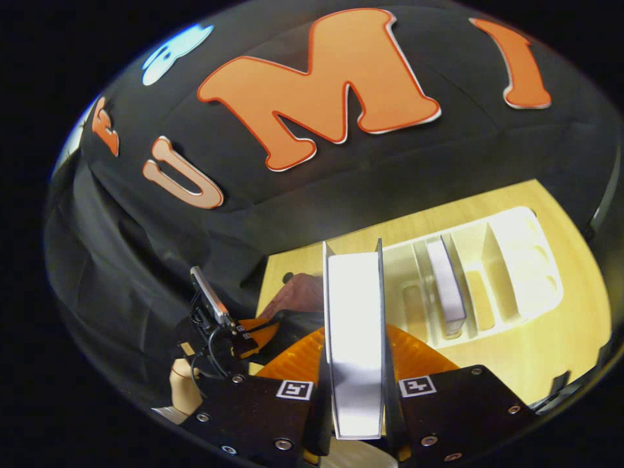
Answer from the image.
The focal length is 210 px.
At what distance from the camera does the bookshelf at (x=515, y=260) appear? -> 24.0 centimetres
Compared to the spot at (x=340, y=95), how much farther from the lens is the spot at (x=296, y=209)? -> 29.7 centimetres
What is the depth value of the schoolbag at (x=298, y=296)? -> 54.8 centimetres
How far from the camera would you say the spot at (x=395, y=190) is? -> 47.1 centimetres
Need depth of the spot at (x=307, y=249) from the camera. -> 78.2 centimetres
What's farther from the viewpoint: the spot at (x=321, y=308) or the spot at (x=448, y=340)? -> The spot at (x=321, y=308)
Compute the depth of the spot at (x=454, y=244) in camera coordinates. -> 33.3 centimetres
